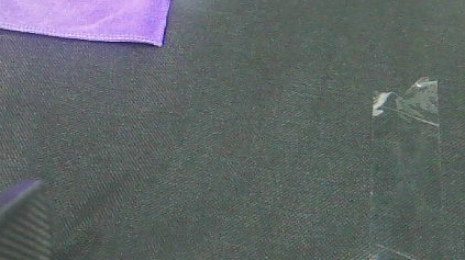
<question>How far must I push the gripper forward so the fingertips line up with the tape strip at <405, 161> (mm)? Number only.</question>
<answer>213</answer>
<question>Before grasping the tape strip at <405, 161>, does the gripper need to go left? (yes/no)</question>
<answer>no</answer>
